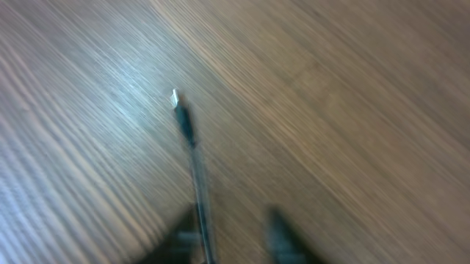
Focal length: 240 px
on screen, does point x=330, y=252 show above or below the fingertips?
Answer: below
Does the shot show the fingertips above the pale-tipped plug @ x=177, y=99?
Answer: no
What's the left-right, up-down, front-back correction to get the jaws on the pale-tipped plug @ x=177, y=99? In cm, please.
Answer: left 5.3 cm; up 0.3 cm; forward 14.0 cm
